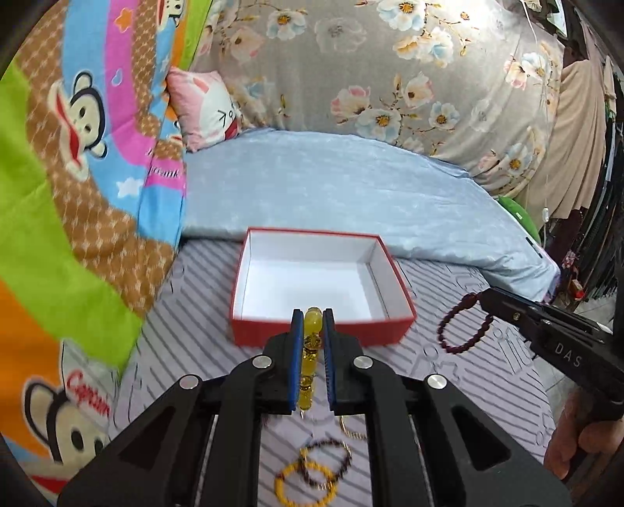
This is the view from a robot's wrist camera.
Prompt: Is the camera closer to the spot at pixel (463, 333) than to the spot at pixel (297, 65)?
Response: yes

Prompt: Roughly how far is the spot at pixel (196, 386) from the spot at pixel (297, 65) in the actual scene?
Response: about 1.136 metres

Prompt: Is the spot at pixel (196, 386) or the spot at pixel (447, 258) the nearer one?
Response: the spot at pixel (196, 386)

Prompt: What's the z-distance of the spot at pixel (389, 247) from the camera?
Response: about 0.460 metres

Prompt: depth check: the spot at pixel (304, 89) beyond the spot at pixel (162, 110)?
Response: yes

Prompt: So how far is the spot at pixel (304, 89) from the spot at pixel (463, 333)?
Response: about 1.075 metres

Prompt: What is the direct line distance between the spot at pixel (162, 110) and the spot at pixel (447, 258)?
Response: about 0.907 metres

